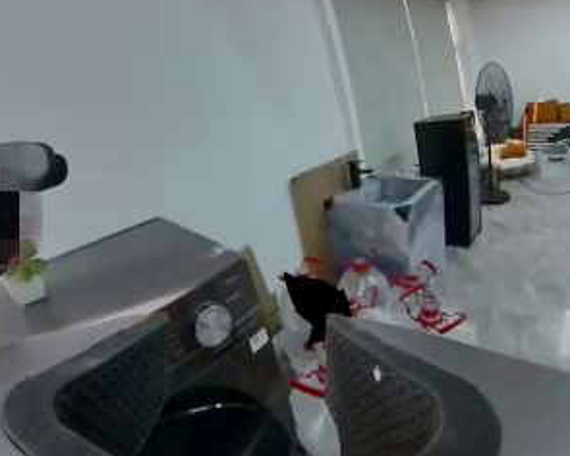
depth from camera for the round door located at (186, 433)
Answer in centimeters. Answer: Close to 44.5 cm.
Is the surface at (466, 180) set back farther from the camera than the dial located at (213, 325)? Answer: Yes.
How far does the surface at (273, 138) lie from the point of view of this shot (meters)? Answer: I'd say 1.444 m.
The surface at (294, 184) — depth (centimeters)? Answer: Estimated at 156.1 cm.
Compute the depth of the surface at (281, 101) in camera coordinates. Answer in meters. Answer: I'd say 1.442 m.
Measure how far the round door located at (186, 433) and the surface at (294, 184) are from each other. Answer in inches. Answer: Around 50.4 in.
